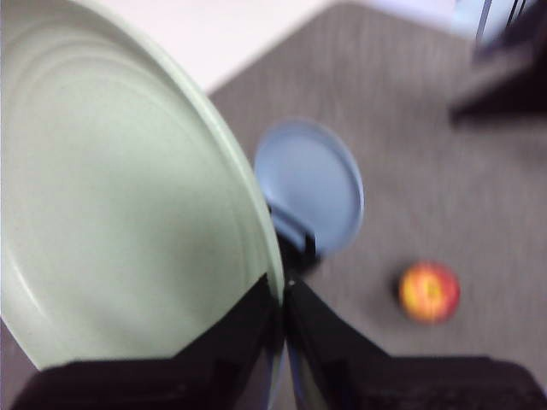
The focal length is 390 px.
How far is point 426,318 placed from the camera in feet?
1.60

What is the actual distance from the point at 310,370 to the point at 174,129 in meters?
0.10

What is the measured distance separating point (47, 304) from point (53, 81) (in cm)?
12.0

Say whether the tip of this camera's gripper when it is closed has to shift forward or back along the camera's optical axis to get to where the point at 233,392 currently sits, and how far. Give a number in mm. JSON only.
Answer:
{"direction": "back", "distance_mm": 53}

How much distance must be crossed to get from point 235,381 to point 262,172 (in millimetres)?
541

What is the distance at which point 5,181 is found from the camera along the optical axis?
0.610ft

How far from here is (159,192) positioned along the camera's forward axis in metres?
0.16

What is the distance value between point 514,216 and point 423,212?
0.13 meters

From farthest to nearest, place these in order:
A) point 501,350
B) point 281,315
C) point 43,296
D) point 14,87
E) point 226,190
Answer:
point 501,350, point 43,296, point 14,87, point 226,190, point 281,315

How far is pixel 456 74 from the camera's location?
0.77m

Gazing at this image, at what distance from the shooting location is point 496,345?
49.7cm

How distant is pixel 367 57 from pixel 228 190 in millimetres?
807

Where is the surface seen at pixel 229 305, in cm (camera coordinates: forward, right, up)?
(16.2, -2.1, -4.2)

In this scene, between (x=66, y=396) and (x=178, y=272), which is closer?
(x=66, y=396)

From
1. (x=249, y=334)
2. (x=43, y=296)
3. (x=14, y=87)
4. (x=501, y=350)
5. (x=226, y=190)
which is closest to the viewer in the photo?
(x=249, y=334)

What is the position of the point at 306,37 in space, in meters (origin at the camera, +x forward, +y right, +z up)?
(0.934, 0.064, 0.405)

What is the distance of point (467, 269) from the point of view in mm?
556

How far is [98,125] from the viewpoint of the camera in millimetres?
155

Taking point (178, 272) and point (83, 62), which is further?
point (178, 272)

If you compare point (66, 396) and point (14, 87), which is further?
point (14, 87)

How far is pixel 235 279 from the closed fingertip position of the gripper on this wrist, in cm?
3.8

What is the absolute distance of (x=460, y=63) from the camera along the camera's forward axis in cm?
78.5

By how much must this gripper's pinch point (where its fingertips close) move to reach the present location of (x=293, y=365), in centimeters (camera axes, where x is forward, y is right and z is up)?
(-1.6, 0.3, -1.4)

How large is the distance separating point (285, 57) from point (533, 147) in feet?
1.78

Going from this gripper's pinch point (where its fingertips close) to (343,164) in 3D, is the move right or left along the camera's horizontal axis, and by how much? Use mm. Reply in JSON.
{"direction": "right", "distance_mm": 84}

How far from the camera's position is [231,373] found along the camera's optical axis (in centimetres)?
6.7

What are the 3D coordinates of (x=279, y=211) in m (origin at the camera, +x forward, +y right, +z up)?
(0.592, -0.001, -0.009)
